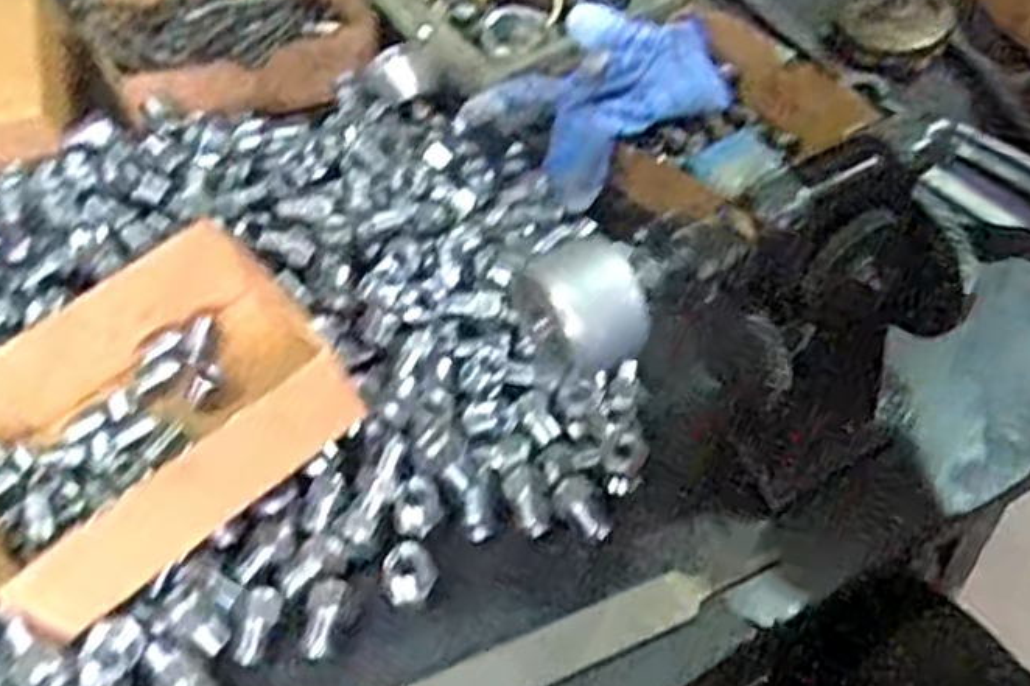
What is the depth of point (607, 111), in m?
0.596
